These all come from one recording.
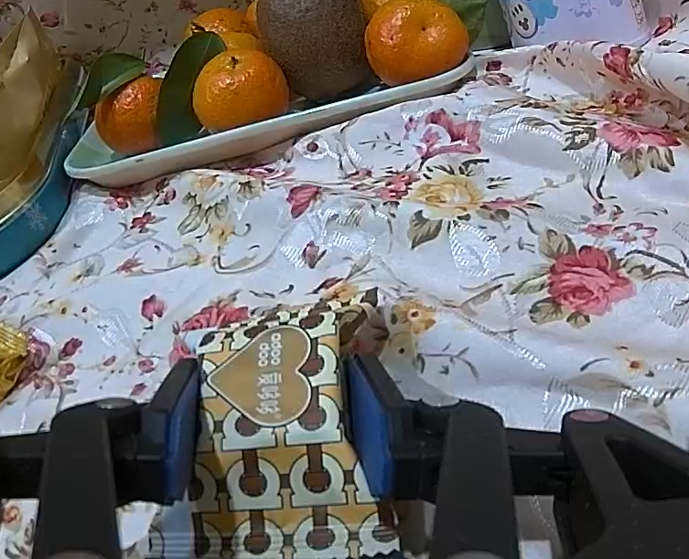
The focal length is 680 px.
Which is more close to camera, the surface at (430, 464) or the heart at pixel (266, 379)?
surface at (430, 464)
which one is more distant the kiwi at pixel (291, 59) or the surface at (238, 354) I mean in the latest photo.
kiwi at pixel (291, 59)
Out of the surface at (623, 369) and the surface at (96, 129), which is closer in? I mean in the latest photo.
surface at (623, 369)
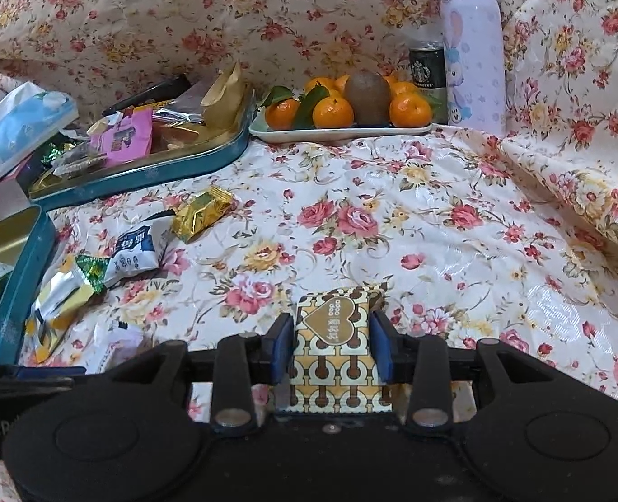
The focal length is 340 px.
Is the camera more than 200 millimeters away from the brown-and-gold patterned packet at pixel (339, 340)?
no
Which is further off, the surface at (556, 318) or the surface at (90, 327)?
surface at (90, 327)
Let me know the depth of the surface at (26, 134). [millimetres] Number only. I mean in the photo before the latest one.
287
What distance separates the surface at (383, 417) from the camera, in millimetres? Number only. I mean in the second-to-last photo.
104
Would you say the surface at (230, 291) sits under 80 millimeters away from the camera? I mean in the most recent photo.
no
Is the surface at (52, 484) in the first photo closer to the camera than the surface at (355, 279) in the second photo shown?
yes
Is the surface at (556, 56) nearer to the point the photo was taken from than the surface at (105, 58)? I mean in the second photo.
yes
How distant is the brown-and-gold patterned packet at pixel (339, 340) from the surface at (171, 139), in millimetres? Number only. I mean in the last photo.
294
